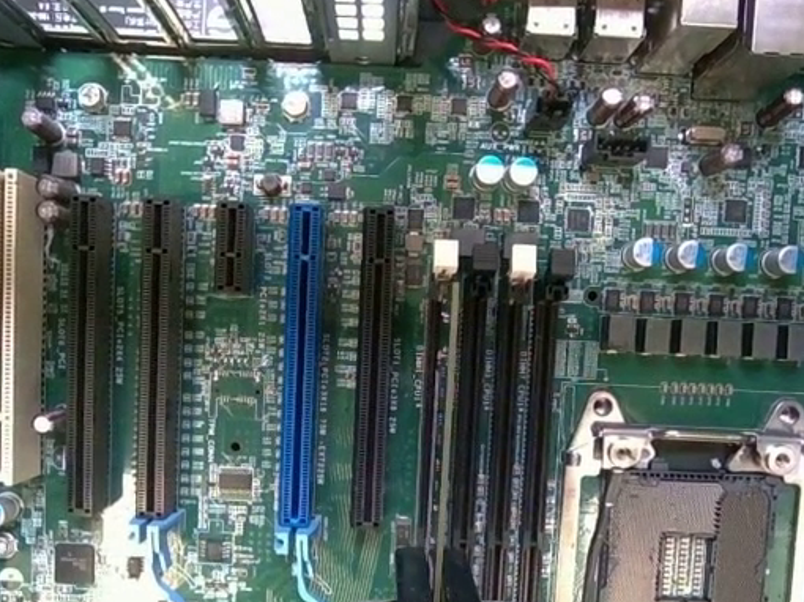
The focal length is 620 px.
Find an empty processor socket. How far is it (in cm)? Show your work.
Position in the image: (692, 547)
Edges: (560, 525), (791, 542)
Span in the image = sqrt((791 - 560)**2 + (542 - 525)**2) = 232 px
Actual span ~ 7.1 cm
Distance = focal length * actual span / span in the image = 620 * 7.1 / 232 = 19.0 cm
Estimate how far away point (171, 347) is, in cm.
17.7
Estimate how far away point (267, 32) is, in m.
0.17
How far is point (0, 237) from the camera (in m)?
0.17
